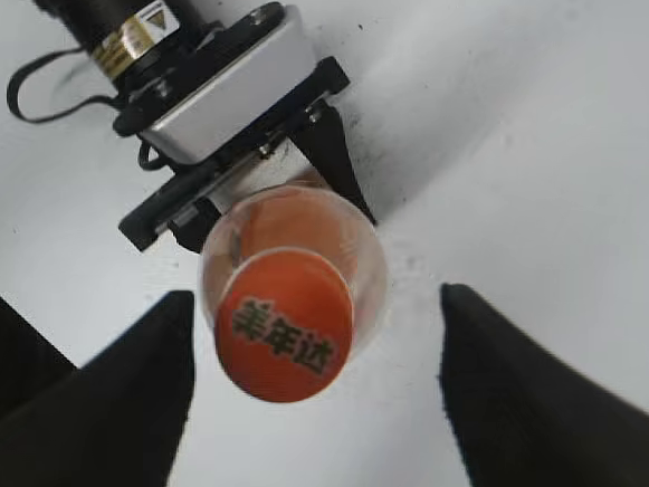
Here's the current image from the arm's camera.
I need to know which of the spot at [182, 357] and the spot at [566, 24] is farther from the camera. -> the spot at [566, 24]
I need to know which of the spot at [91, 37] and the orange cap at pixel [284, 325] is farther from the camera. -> the spot at [91, 37]
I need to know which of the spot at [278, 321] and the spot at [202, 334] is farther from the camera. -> the spot at [202, 334]
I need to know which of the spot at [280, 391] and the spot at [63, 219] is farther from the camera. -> the spot at [63, 219]
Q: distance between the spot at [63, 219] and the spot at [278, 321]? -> Close to 295 mm.
